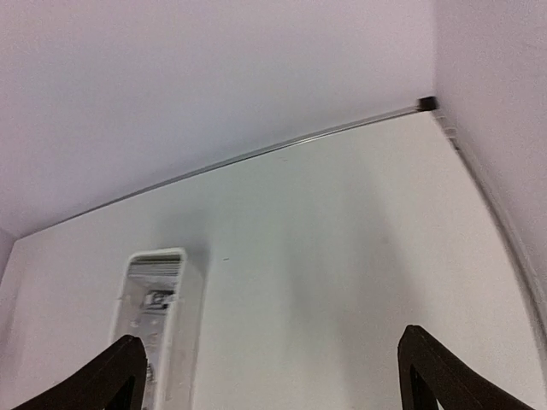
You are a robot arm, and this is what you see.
farther from camera (point 307,242 vs point 416,306) ... point 307,242
camera range gap point 42,207 over point 465,70 (metres) ... 0.284
range to point 168,379 (metres) ... 0.261
farther from camera (point 248,167 vs point 176,381) ... point 248,167
spatial distance point 42,207 to point 465,70 (metres) ... 0.885
measured distance point 176,381 to point 307,242 (metres) ... 0.225
